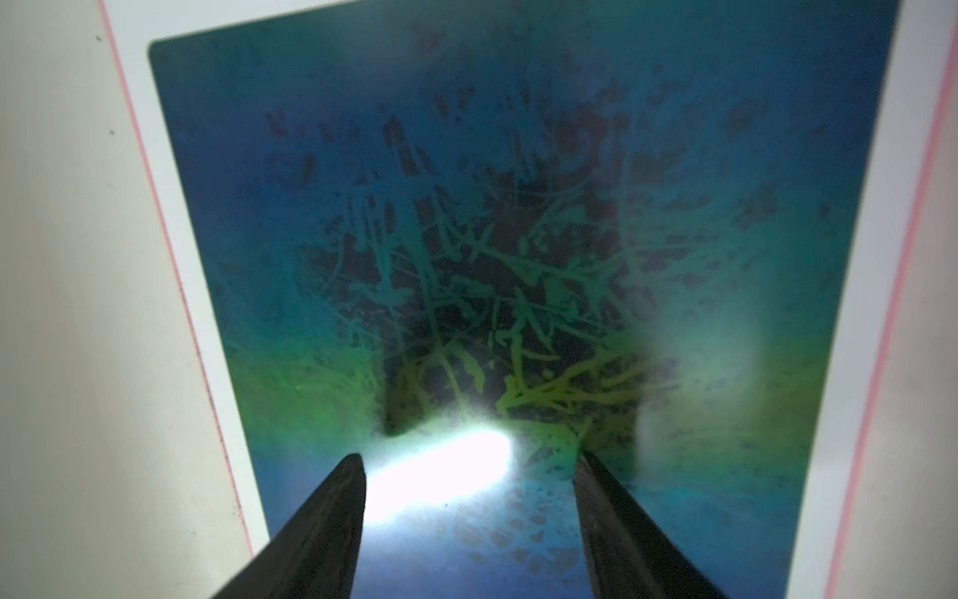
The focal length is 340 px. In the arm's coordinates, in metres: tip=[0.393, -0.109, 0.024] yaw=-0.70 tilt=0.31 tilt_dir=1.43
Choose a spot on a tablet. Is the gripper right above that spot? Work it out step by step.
Tablet: at (537, 231)
Where the gripper would land: (478, 460)
Gap right in the picture: about 0.015 m
Gap up in the picture: about 0.066 m
Picture right, in the arm's axes = (cos(yaw), sin(yaw)) = (cos(-0.70), sin(-0.70)) = (0.765, -0.644)
Picture up, in the arm's axes = (-sin(yaw), cos(yaw)) = (0.644, 0.765)
Move = gap right * picture right + gap up * picture up = 0.015 * (0.765, -0.644) + 0.066 * (0.644, 0.765) = (0.054, 0.041) m
Goal = tip + move = (0.393, -0.109) + (0.054, 0.041) = (0.447, -0.068) m
Distance to move = sqrt(0.054^2 + 0.041^2) = 0.068 m
Lined up (within 0.02 m)? 0.068 >= 0.02, so no
